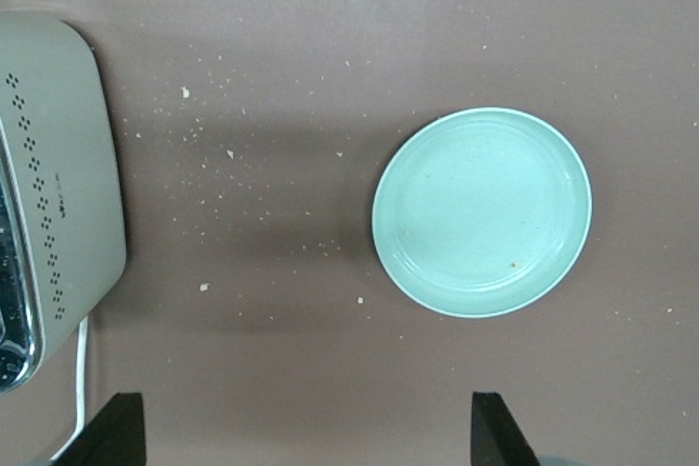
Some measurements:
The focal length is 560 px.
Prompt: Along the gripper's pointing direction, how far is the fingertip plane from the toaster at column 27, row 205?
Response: About 18.0 cm.

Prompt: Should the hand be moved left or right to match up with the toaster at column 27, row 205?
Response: Left.

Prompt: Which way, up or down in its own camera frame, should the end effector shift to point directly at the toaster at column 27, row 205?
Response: Up.

